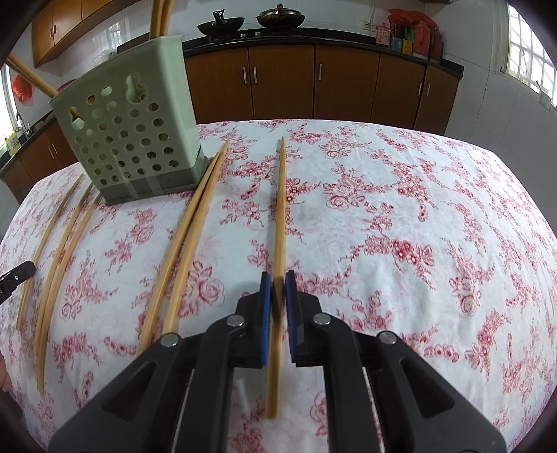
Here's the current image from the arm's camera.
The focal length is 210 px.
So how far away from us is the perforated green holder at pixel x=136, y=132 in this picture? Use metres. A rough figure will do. 0.13 metres.
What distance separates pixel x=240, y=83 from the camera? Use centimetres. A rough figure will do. 100 centimetres.
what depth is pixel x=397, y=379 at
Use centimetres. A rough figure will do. 5 centimetres.
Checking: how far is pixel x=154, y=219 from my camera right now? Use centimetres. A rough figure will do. 16 centimetres.
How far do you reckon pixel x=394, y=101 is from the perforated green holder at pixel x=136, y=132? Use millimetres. 1488 millimetres.
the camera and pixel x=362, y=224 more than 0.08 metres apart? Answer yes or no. Yes.
